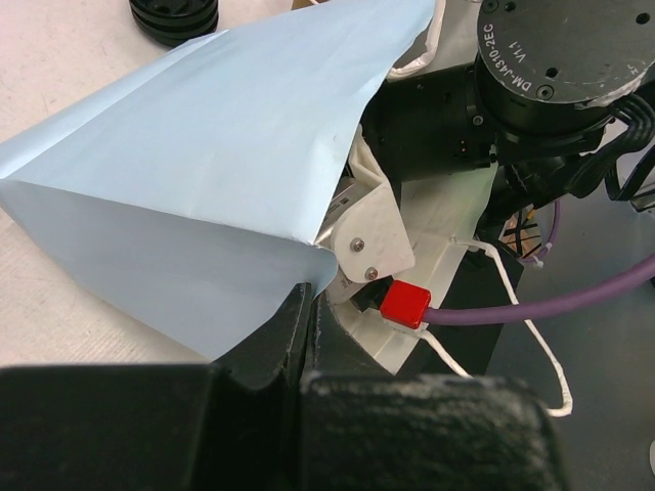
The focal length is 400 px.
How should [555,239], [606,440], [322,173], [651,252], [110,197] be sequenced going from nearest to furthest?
1. [322,173]
2. [110,197]
3. [606,440]
4. [555,239]
5. [651,252]

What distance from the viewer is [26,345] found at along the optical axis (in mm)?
293

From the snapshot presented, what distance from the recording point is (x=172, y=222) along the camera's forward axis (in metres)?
0.168

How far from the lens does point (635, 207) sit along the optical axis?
68.7 centimetres

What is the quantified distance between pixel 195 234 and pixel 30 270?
0.231m

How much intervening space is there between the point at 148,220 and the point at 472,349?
1.255ft

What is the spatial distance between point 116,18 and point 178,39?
0.241 feet

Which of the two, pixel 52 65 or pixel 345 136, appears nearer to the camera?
pixel 345 136

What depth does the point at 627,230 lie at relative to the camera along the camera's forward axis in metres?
0.656

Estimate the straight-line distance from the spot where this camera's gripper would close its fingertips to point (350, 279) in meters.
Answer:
0.020

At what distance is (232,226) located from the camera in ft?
0.456

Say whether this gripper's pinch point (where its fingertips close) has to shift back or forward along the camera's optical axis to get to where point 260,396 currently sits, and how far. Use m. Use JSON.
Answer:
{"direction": "back", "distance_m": 0.106}

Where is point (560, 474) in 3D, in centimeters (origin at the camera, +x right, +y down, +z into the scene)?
(1.7, 1.6, 2.9)

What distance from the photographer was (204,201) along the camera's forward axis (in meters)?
0.148

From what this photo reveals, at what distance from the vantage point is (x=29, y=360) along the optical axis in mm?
291

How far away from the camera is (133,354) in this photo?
12.53 inches

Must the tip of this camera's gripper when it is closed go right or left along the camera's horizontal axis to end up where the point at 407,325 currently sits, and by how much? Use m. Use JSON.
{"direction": "right", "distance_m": 0.041}

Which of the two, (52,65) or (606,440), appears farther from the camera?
(606,440)

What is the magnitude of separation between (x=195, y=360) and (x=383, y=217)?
0.243 metres

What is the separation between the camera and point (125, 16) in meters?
0.427

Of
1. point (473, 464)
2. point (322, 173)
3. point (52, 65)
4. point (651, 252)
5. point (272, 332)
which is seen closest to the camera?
point (473, 464)

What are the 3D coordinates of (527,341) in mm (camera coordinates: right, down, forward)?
(246, 111, 487)

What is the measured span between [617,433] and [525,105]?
532 millimetres

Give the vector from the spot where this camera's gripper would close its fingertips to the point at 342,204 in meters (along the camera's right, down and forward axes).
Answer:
(0.011, -0.035, 0.003)

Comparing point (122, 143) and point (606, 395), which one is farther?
point (606, 395)

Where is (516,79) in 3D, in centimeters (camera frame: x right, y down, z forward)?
(6.5, -5.8, 13.6)
